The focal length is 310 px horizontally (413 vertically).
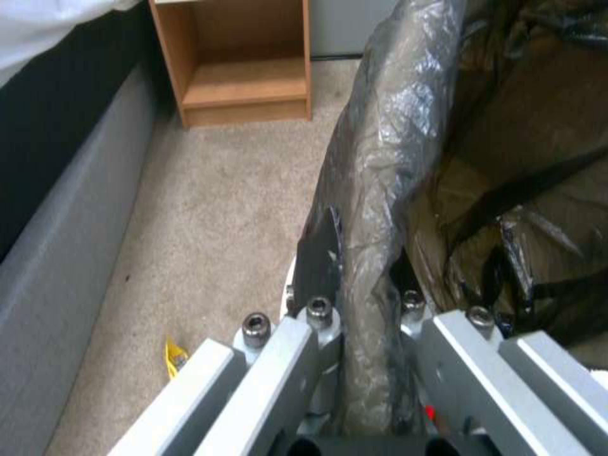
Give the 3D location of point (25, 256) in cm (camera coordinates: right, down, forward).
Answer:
(-39.0, 2.2, 43.5)

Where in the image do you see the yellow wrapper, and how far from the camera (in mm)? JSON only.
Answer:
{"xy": [174, 358], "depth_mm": 521}

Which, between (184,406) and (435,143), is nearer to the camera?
(184,406)

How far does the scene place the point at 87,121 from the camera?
22.03 inches

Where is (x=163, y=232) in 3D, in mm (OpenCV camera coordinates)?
(-317, -5, 704)

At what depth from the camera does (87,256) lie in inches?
22.04

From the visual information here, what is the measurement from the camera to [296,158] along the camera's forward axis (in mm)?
826

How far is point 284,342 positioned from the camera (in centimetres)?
8.3

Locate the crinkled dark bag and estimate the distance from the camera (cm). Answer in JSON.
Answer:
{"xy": [380, 190], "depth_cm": 9.8}

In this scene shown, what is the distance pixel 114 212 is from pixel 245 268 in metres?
0.293

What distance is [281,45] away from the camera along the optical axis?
104.7 cm

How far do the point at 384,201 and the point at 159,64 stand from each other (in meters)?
1.015

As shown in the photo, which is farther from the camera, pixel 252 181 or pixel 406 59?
pixel 252 181

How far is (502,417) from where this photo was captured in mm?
62

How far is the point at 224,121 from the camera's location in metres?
0.918

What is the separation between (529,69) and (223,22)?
1028mm

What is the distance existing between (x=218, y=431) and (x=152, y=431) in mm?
14

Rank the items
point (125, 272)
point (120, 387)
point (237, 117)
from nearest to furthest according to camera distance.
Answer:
point (120, 387)
point (125, 272)
point (237, 117)

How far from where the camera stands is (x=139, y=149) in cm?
78.5
